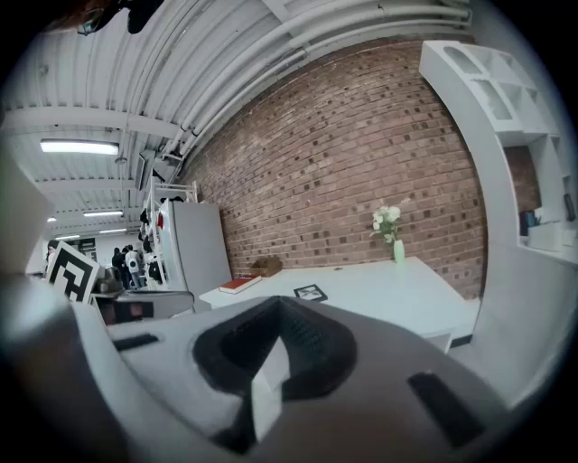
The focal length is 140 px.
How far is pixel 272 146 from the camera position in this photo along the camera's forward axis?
103.8 centimetres

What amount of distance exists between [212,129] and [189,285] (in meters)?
1.872

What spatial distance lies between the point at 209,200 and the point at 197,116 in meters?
1.063

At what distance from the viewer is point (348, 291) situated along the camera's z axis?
1.623 ft

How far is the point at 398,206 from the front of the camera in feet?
2.083

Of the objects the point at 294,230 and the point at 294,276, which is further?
the point at 294,230

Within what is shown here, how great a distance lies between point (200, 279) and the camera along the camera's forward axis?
3.523 ft

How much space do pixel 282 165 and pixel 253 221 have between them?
0.537m

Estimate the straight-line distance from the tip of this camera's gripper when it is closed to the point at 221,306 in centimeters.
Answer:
62.2

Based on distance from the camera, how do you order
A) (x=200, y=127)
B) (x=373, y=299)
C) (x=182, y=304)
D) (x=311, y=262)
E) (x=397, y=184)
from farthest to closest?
1. (x=200, y=127)
2. (x=311, y=262)
3. (x=397, y=184)
4. (x=373, y=299)
5. (x=182, y=304)

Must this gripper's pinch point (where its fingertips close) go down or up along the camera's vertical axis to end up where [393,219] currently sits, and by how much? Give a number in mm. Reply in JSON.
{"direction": "up", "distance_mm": 110}

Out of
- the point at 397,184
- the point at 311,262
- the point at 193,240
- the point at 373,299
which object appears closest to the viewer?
the point at 373,299

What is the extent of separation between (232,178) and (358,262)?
1355 mm

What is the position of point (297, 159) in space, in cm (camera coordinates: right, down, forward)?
(11.6, -52.8, 93.8)

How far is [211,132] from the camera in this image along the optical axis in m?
1.493

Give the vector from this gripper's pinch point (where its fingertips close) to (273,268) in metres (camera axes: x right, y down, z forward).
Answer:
(-0.057, 0.219, 0.863)

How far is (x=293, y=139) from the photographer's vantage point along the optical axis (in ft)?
3.058

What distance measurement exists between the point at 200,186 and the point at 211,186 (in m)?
0.338

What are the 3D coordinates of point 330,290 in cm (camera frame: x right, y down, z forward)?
(20.8, 25.9, 54.3)

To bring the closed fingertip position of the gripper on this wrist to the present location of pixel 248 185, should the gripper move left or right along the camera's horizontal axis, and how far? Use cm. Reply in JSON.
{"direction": "left", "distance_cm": 30.0}

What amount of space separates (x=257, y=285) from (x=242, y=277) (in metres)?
0.167

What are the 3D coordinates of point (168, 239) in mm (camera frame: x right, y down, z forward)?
(-961, 71, 959)

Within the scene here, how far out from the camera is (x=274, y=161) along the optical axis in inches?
41.05

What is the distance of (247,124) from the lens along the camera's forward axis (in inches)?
45.88

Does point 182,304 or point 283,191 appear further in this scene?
point 283,191

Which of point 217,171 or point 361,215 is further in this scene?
point 217,171

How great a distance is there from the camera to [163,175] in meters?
1.911
